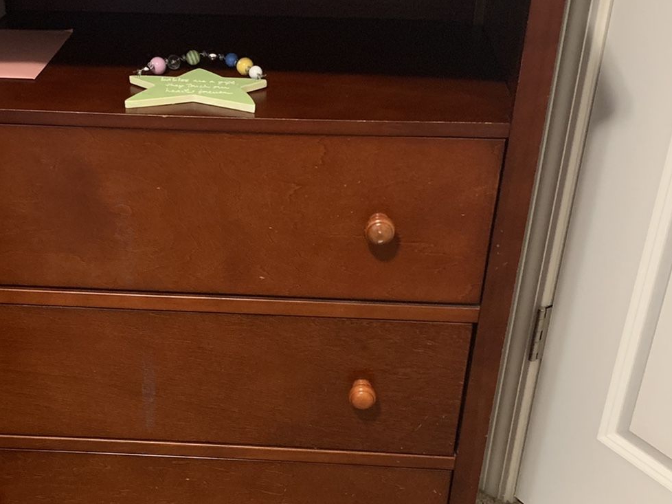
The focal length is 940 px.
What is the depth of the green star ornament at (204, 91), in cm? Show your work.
Edge pixels: (130, 83), (265, 87)
Real span: about 13.6 cm
Span in pixels = sqrt((265 - 130)^2 + (87 - 83)^2) = 135 px
Depth = focal length * real span / span in pixels = 940 * 13.6 / 135 = 94.7 cm
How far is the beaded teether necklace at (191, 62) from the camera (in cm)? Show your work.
Edge pixels: (134, 72), (264, 76)
Real span: about 14.1 cm
Span in pixels = sqrt((264 - 134)^2 + (76 - 72)^2) = 130 px
Depth = focal length * real span / span in pixels = 940 * 14.1 / 130 = 102.0 cm
